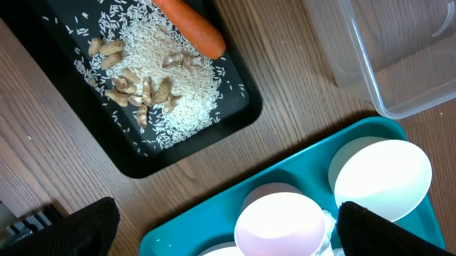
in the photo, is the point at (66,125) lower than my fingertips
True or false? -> false
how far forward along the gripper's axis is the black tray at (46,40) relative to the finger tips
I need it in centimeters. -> roughly 20 cm
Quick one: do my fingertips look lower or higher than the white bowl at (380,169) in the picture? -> lower
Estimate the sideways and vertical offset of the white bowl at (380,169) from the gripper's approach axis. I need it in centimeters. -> 21 cm to the right / 12 cm down
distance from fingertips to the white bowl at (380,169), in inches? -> roughly 12 in
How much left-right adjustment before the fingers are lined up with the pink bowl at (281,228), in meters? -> 0.08 m to the right
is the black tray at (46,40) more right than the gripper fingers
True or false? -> false
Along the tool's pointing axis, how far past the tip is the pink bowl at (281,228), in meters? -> roughly 0.17 m
